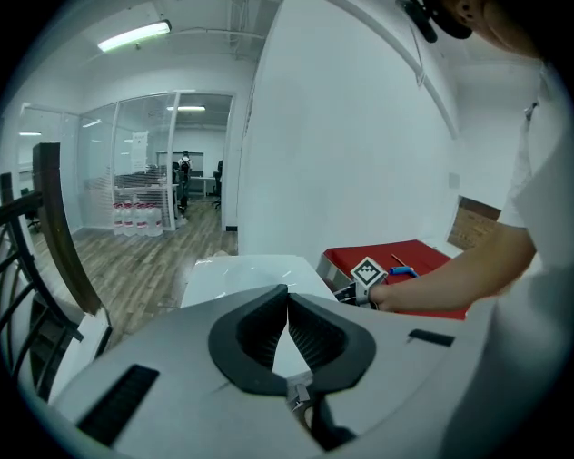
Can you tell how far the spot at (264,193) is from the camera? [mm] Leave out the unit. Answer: 475
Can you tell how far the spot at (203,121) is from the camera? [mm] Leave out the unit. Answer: 3173
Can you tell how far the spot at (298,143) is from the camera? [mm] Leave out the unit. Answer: 441
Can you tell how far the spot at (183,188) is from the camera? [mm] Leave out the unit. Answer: 2952
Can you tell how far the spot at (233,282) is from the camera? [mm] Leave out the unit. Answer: 283
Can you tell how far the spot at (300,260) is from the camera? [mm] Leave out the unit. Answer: 395
